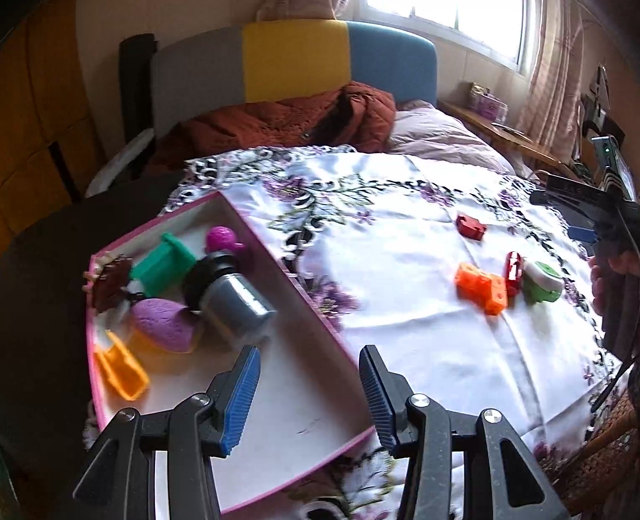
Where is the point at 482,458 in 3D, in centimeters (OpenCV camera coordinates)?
(4.7, 5.3, 4.5)

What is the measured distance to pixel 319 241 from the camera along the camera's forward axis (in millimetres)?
274

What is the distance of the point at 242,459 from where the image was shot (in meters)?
0.129

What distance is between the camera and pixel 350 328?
20.5 centimetres

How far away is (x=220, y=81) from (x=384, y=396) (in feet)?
3.300

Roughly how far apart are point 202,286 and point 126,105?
1.123 meters

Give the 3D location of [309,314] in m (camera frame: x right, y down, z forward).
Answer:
(-0.008, 0.041, 0.188)

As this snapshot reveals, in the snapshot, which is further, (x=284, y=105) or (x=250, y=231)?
(x=284, y=105)

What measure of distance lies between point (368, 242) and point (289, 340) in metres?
0.143

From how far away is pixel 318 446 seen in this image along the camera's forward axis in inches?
5.48

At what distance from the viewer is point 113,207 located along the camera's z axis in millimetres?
349

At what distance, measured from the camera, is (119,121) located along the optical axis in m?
0.881

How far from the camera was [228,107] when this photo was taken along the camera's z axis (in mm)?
699

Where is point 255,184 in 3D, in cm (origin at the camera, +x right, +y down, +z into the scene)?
(-9.3, -11.2, 35.9)

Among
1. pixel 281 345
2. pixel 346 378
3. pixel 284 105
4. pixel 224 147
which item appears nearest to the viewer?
pixel 346 378

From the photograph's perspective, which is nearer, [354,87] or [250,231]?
[250,231]

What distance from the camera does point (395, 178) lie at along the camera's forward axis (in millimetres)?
394

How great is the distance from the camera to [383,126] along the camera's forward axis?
2.038 feet

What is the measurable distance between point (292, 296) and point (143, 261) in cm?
15.2

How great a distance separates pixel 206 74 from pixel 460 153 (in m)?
0.866

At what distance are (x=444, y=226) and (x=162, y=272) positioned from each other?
34.1cm

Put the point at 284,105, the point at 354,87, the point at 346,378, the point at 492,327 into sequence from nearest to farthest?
the point at 346,378, the point at 492,327, the point at 354,87, the point at 284,105
